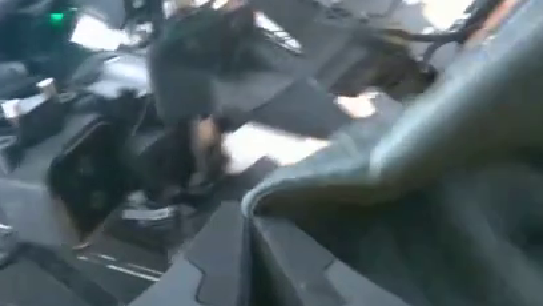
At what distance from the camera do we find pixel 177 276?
0.065 m

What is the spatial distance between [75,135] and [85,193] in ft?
0.086

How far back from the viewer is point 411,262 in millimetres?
126

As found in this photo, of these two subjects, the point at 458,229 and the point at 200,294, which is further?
the point at 458,229

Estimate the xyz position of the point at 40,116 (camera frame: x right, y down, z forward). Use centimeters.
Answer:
(-9.7, -1.5, 17.0)

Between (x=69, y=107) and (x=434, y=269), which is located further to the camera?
(x=69, y=107)

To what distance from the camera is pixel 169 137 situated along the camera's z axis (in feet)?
0.644

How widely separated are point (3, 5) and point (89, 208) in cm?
12.4

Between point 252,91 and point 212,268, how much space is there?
132mm

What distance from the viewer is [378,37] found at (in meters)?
0.467

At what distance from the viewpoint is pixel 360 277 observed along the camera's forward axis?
0.227ft

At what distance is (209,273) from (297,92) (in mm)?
137

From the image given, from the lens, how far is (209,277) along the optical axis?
2.56 inches

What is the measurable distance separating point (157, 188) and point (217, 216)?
11.8cm

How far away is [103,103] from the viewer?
185mm

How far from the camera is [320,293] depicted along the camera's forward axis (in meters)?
0.064

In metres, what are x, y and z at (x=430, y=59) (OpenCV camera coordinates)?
(0.180, -0.108, 0.529)

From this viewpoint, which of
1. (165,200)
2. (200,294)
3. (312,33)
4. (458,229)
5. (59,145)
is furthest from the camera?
(312,33)

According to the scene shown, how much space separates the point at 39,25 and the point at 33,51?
17mm

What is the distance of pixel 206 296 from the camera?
60mm

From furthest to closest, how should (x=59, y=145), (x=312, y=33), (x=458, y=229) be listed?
(x=312, y=33) > (x=59, y=145) > (x=458, y=229)

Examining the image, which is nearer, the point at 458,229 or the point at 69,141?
the point at 458,229

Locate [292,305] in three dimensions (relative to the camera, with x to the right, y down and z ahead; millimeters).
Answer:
(3, 24, 69)
